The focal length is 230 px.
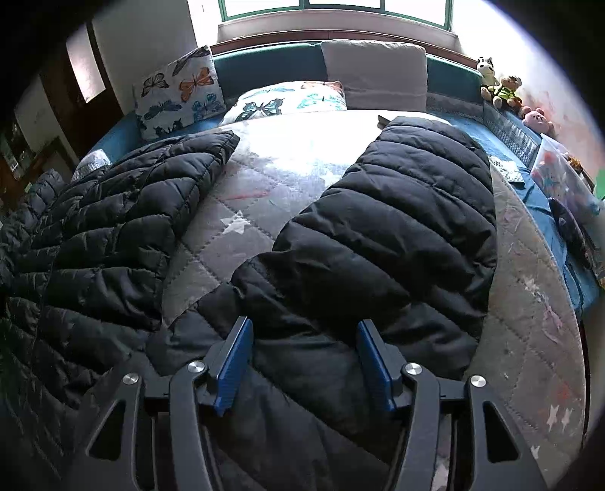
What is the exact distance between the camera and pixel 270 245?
0.562ft

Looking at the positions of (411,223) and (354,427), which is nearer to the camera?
(354,427)

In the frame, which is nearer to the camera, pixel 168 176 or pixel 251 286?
pixel 251 286

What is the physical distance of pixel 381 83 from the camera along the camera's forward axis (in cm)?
100.4

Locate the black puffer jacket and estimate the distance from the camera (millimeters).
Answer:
(378,234), 125 millimeters

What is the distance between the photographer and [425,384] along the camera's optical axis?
0.203ft

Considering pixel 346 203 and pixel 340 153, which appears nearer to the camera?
pixel 346 203

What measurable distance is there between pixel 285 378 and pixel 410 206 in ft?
0.401

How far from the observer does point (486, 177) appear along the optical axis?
0.480 feet

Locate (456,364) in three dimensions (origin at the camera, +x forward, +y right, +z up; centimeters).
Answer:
(9.5, 8.2, -5.6)

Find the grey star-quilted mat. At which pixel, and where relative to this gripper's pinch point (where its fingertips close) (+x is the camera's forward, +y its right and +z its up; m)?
(242, 226), offset (0.055, -0.050, 0.064)

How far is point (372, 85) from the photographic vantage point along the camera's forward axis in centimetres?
101.9

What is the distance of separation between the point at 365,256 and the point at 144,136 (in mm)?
1652

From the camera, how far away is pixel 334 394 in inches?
3.81

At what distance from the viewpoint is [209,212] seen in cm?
19.7

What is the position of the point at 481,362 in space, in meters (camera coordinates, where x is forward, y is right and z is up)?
(0.114, 0.125, -0.072)

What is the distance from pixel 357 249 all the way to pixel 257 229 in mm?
88

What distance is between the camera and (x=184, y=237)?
183mm

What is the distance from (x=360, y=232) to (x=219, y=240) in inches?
4.39
